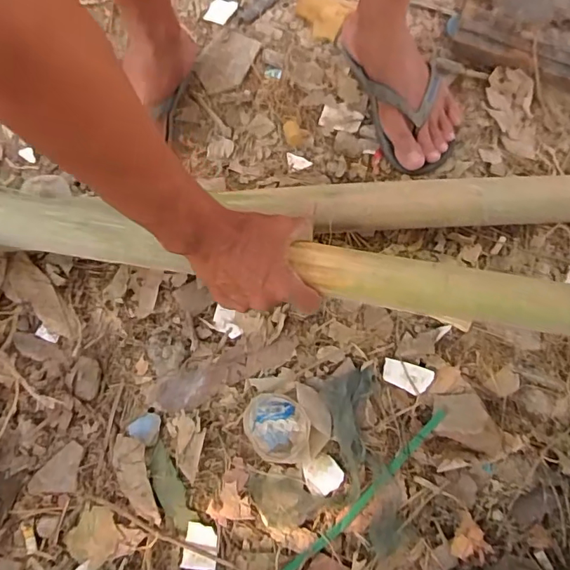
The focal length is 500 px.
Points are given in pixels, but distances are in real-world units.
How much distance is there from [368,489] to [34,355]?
39.8 cm

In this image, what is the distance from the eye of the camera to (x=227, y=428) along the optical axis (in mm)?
544

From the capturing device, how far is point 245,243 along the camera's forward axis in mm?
460

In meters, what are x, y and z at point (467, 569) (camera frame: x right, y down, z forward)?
(0.180, 0.282, 0.484)

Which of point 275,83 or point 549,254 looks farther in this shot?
point 275,83

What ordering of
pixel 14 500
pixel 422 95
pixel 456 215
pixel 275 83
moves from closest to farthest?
pixel 14 500, pixel 456 215, pixel 422 95, pixel 275 83

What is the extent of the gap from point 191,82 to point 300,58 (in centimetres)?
16.6

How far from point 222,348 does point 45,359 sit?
0.198 m

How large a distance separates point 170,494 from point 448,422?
0.302 metres

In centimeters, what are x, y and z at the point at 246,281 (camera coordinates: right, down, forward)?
(-3.6, -0.3, 46.4)

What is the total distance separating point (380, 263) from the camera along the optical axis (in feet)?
1.681

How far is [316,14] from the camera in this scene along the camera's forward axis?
0.756m

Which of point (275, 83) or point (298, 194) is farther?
point (275, 83)

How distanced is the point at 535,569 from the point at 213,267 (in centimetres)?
43.3

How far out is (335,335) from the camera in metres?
0.582

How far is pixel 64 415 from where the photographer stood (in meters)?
0.538

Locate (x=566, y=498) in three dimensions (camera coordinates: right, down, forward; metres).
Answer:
(0.290, 0.220, 0.504)

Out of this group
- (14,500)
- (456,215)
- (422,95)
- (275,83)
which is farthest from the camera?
(275,83)

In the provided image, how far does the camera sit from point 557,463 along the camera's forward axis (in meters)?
0.514

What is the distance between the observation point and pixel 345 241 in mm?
636

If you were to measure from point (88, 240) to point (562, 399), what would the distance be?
545 mm

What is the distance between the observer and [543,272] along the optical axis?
23.61 inches

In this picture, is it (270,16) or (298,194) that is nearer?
(298,194)
